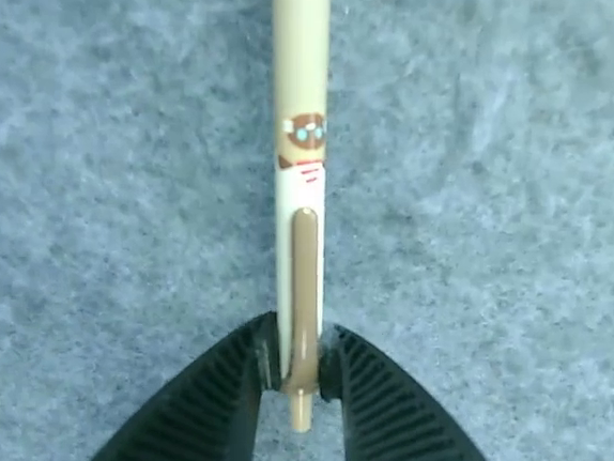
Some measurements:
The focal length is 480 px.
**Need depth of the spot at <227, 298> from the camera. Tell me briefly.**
Approximately 138 mm.

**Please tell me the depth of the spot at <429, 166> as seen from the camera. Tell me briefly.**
Close to 125 mm.

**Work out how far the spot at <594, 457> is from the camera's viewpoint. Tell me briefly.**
151 mm from the camera.

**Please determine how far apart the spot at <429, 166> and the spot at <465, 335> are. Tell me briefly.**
The distance is about 52 mm.

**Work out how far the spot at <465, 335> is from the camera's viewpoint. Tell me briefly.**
Somewhere near 139 mm.

